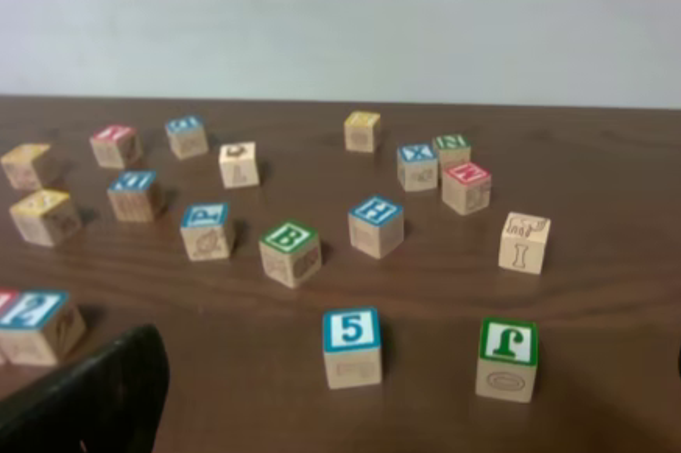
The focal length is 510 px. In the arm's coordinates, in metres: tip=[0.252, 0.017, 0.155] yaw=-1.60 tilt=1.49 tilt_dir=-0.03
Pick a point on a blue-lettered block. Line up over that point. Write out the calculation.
Blue-lettered block: at (38, 329)
Where the gripper would land: below the picture
Error right in the picture ~ -0.208 m
Error up in the picture ~ 0.133 m
Picture right, in the arm's axes = (cos(yaw), sin(yaw)) = (cos(-1.60), sin(-1.60)) = (-0.029, -1.000)
Picture up, in the arm's axes = (-sin(yaw), cos(yaw)) = (1.000, -0.029)
Move = error right * picture right + error up * picture up = -0.208 * (-0.029, -1.000) + 0.133 * (1.000, -0.029) = (0.139, 0.204) m
New position = tip + move = (0.252, 0.017) + (0.139, 0.204) = (0.391, 0.221) m
Length of the move = sqrt(0.139**2 + 0.204**2) = 0.247 m
Already lined up (within 0.02 m)? 0.247 >= 0.02, so no
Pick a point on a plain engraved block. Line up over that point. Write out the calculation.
Plain engraved block: at (527, 229)
Where the gripper would land: below the picture
Error right in the picture ~ 0.076 m
Error up in the picture ~ 0.224 m
Picture right, in the arm's axes = (cos(yaw), sin(yaw)) = (cos(-1.60), sin(-1.60)) = (-0.029, -1.000)
Picture up, in the arm's axes = (-sin(yaw), cos(yaw)) = (1.000, -0.029)
Move = error right * picture right + error up * picture up = 0.076 * (-0.029, -1.000) + 0.224 * (1.000, -0.029) = (0.222, -0.082) m
New position = tip + move = (0.252, 0.017) + (0.222, -0.082) = (0.474, -0.065) m
Length of the move = sqrt(0.222**2 + (-0.082)**2) = 0.237 m
Already lined up (within 0.02 m)? 0.237 >= 0.02, so no
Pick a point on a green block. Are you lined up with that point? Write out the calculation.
Green block: at (508, 337)
Where the gripper would land: below the picture
Error right in the picture ~ 0.049 m
Error up in the picture ~ 0.130 m
Picture right, in the arm's axes = (cos(yaw), sin(yaw)) = (cos(-1.60), sin(-1.60)) = (-0.029, -1.000)
Picture up, in the arm's axes = (-sin(yaw), cos(yaw)) = (1.000, -0.029)
Move = error right * picture right + error up * picture up = 0.049 * (-0.029, -1.000) + 0.130 * (1.000, -0.029) = (0.129, -0.053) m
New position = tip + move = (0.252, 0.017) + (0.129, -0.053) = (0.381, -0.036) m
Length of the move = sqrt(0.129**2 + (-0.053)**2) = 0.139 m
Lined up (within 0.02 m)? 0.139 >= 0.02, so no
